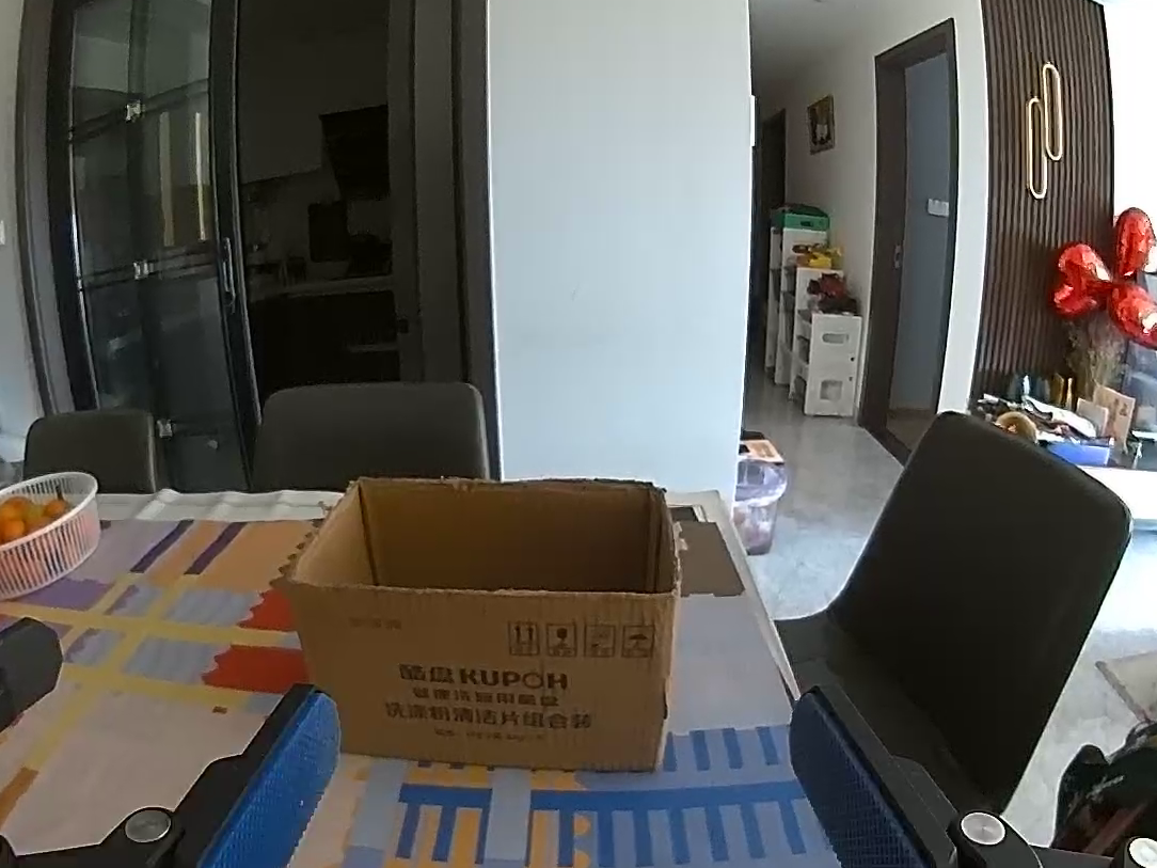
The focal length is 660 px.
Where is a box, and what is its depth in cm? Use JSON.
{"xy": [492, 626], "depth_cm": 36.2}
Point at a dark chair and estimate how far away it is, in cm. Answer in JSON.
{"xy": [971, 590], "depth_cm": 67.4}
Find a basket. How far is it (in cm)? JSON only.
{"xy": [18, 536], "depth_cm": 58.8}
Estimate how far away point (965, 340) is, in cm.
221.4
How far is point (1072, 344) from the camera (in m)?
2.02
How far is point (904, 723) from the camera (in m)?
0.74
